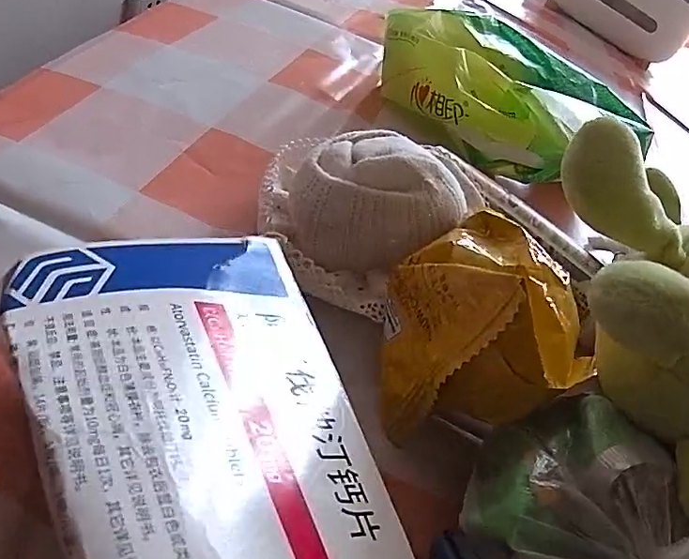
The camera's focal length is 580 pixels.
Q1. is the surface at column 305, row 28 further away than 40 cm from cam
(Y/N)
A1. N.

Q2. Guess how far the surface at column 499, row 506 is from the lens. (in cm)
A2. Estimated at 11.4 cm.

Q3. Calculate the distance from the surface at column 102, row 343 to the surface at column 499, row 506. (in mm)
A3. 87 mm

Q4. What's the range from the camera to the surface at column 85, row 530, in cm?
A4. About 7.1 cm from the camera.

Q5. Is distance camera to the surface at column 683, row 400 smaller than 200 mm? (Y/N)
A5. Y.

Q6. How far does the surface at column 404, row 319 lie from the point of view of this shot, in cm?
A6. Roughly 14.9 cm from the viewpoint.

